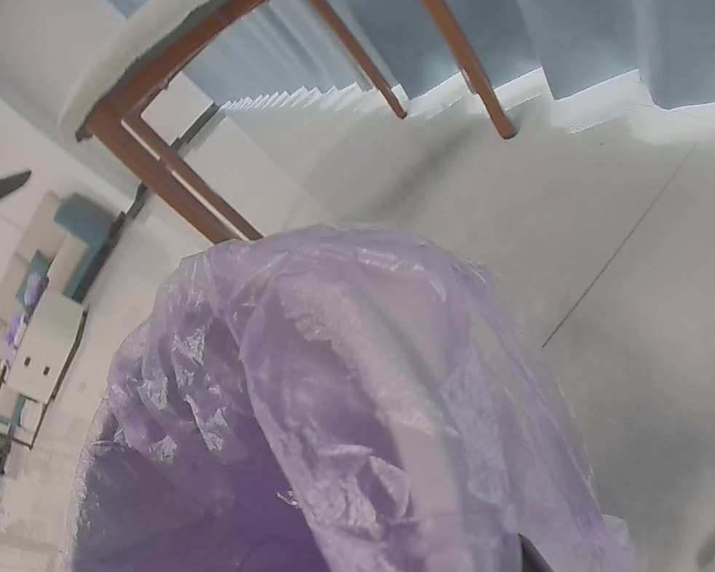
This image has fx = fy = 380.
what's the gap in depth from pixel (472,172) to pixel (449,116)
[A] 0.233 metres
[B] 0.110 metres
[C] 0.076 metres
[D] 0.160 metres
D

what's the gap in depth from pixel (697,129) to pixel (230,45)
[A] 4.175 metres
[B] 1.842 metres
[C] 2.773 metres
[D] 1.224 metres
D

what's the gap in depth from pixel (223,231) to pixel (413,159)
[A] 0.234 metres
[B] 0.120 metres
A

